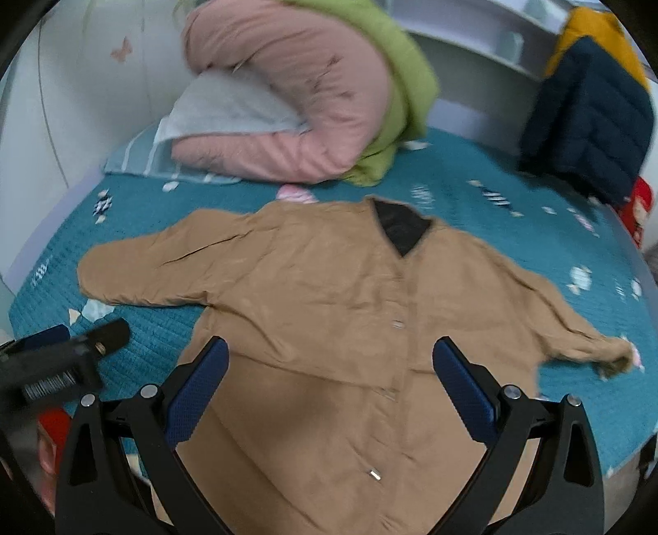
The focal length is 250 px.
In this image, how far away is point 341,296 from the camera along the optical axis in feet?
1.073

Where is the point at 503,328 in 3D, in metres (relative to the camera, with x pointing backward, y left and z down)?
(-0.301, -0.255, 0.088)

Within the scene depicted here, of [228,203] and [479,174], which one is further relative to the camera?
[479,174]

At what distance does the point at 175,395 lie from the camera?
68 mm

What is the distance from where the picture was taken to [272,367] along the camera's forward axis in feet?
0.827

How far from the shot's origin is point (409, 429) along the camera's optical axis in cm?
22.6

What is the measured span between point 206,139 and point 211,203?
0.143 meters

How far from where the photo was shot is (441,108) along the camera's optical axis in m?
0.795

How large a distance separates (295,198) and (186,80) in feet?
2.705

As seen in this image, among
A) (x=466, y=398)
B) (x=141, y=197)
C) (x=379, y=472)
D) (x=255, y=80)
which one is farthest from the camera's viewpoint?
(x=141, y=197)

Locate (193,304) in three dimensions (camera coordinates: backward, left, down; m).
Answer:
(-0.320, 0.191, 0.051)

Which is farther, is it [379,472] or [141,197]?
[141,197]

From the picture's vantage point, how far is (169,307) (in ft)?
1.024

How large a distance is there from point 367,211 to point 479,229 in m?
0.259

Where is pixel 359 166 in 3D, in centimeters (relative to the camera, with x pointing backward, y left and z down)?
(-52.1, -6.6, -22.3)

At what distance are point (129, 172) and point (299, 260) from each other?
23.37 inches

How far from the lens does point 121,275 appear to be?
0.310m

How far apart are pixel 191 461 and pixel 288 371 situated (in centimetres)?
15.5

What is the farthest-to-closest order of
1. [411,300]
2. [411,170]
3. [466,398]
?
[411,170], [411,300], [466,398]

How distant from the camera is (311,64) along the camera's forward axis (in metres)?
0.336

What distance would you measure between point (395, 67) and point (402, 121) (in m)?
0.129

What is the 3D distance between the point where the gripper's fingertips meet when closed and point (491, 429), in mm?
90

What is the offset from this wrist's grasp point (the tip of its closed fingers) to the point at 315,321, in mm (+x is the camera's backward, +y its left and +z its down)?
(-166, 17, 26)

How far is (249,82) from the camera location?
1.314 ft

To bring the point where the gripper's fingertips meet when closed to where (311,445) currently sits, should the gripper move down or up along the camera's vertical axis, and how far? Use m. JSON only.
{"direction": "down", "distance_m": 0.139}

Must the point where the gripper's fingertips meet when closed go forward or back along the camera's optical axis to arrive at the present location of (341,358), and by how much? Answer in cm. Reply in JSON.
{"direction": "forward", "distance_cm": 13.6}

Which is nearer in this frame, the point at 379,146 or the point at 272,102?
the point at 272,102
